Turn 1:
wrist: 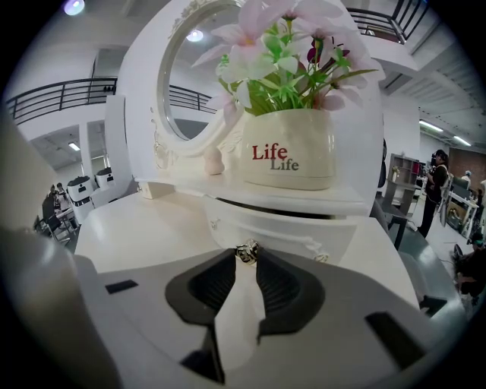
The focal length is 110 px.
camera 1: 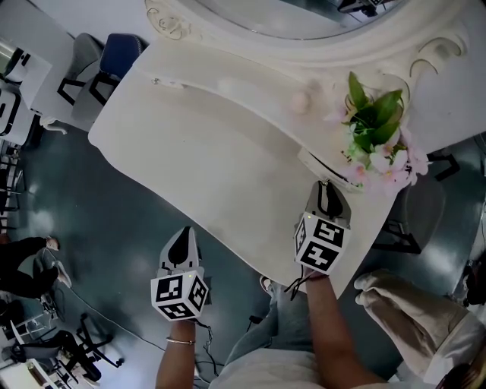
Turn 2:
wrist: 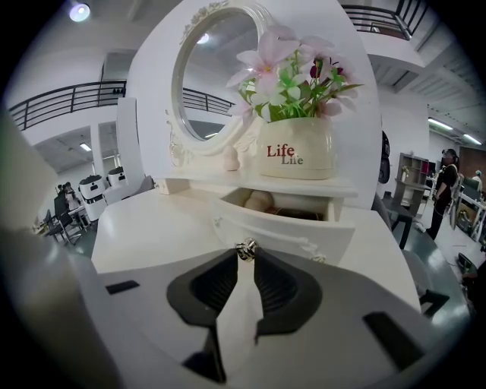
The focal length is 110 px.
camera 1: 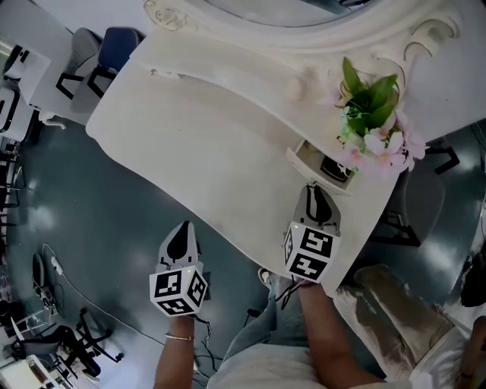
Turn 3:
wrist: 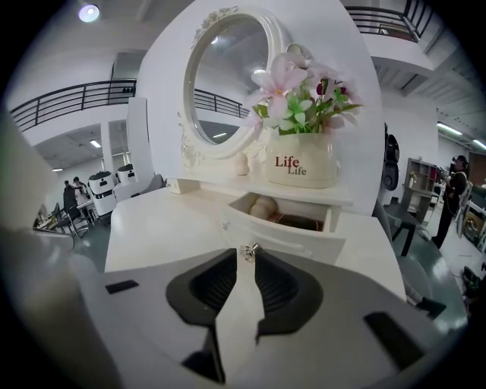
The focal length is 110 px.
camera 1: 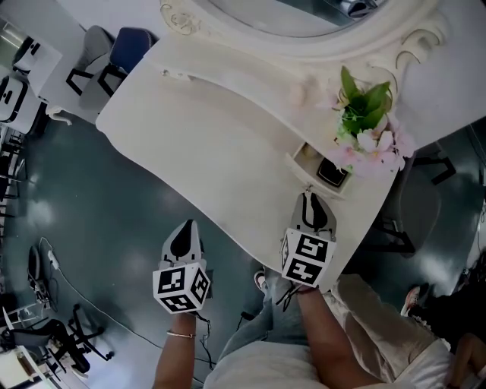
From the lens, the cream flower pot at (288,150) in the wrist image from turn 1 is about 9.4 cm away.
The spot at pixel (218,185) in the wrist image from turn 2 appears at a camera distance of 38.9 cm.
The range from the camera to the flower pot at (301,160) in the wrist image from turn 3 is 14.4 cm.
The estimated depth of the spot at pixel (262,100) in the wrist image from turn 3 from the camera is 9.9 cm.
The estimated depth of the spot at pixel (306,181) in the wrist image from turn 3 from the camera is 14.5 cm.
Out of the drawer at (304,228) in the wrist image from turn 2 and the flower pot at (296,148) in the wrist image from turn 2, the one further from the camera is the flower pot.
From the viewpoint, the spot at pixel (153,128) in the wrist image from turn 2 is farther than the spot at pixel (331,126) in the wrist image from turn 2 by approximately 57.0 cm.
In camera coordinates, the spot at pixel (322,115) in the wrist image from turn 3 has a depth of 12.2 cm.
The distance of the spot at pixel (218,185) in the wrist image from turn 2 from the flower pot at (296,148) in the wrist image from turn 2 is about 30.7 cm.
